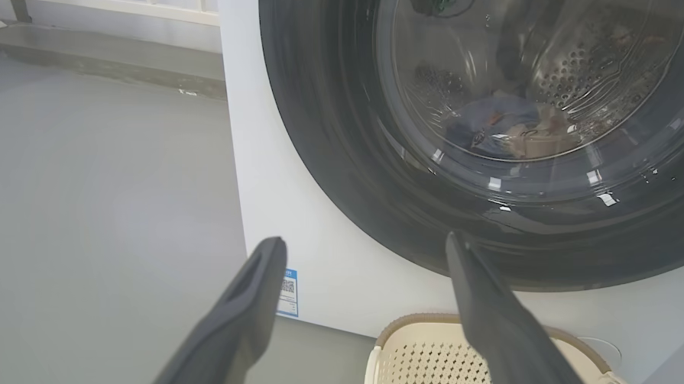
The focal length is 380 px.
**Question:** the surface at column 270, row 9 vs the surface at column 585, row 182, which is further away
Reply in plain English.
**Answer:** Of the surface at column 270, row 9 and the surface at column 585, row 182, the camera is farther from the surface at column 585, row 182.

**Question:** By how much does the camera's distance to the surface at column 176, row 46 exceed its distance to the surface at column 416, row 14? Roughly is fine. Reply in plain English.
**Answer:** With the surface at column 416, row 14 set to zero depth, the surface at column 176, row 46 sits at 40 inches.

**Question:** Distance between the surface at column 35, row 359 and the surface at column 531, row 269 please
Roughly is fine. Reply in plain English.
**Answer:** The estimated distance from the surface at column 531, row 269 to the surface at column 35, row 359 is 26 inches.

**Question:** Does the surface at column 35, row 359 sit beyond the 40 inches mark from the camera?
**Answer:** no

**Question:** Camera-to-surface at column 531, row 269 range? Roughly is fine. Reply in plain English.
**Answer:** In camera coordinates, the surface at column 531, row 269 has a depth of 14 inches.

**Question:** how about the surface at column 568, row 244, is it farther than 30 inches from the camera
**Answer:** no

